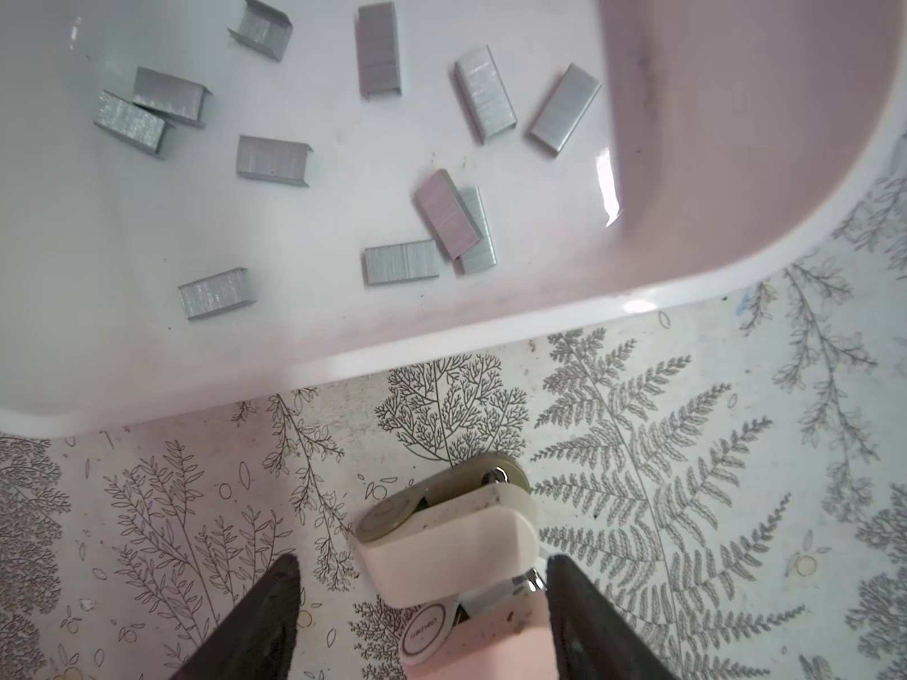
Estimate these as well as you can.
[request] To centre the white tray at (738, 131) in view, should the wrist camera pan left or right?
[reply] right
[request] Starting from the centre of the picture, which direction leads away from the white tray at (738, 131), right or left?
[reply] left
